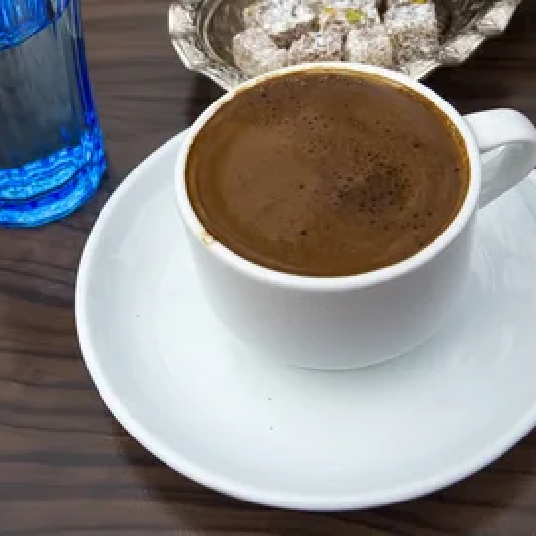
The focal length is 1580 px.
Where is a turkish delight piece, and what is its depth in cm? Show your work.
Position in the image: (280, 16)
Edges: (243, 12), (314, 20)
Size in the image = sqrt((314 - 243)^2 + (20 - 12)^2) = 71 px
Actual size ≈ 2.1 cm
Distance from the camera = focal length * actual size / size in the image = 1580 * 2.1 / 71 = 46.7 cm
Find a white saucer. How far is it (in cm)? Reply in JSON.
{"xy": [328, 410], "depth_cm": 36.9}
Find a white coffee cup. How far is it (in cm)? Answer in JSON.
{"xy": [361, 296], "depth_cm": 34.9}
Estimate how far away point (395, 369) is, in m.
0.38
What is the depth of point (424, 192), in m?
0.36
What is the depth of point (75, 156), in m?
0.43
